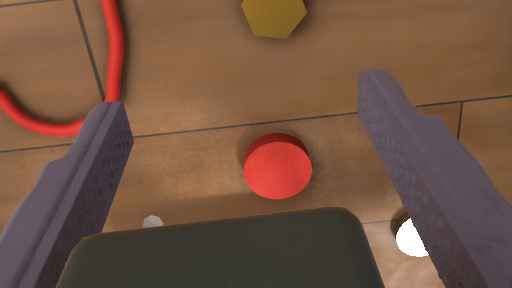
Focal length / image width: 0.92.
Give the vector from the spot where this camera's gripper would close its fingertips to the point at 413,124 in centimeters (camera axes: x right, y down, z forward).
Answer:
(4.6, 0.8, -4.2)

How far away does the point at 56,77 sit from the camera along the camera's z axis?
11.21 inches

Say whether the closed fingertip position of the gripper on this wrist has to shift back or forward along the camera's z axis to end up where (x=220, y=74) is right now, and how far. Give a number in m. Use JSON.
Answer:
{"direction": "forward", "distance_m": 0.118}

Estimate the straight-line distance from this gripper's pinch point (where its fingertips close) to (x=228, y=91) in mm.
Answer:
126

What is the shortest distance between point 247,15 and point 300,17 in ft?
0.095

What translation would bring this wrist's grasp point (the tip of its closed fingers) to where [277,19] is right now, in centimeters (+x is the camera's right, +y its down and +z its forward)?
(1.6, -5.5, 9.1)

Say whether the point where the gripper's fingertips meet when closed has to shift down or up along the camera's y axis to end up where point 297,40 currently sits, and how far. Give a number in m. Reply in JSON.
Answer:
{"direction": "up", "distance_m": 0.047}

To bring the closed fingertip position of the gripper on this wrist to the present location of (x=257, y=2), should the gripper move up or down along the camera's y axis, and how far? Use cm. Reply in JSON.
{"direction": "up", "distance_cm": 6.3}

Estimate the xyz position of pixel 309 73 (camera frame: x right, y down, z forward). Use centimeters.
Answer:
(3.2, -4.3, 28.7)

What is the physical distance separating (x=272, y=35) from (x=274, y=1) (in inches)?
0.73

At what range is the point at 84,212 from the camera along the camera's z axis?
12.0 centimetres

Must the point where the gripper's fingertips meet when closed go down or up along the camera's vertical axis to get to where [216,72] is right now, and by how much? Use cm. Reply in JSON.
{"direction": "up", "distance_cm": 3.0}

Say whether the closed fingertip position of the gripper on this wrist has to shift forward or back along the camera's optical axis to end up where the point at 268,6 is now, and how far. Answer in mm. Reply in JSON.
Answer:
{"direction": "forward", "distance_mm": 87}

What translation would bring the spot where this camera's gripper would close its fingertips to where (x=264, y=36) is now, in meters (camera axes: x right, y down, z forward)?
(0.010, -0.049, 0.107)

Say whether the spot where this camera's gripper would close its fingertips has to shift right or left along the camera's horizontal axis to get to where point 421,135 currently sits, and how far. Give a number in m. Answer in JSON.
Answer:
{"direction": "right", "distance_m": 0.047}

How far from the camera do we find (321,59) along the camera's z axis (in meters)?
0.283

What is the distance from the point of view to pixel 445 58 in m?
0.285

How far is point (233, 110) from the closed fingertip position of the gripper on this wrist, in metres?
0.131

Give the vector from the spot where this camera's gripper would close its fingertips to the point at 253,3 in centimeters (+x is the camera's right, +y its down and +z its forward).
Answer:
(0.3, -6.2, 8.6)
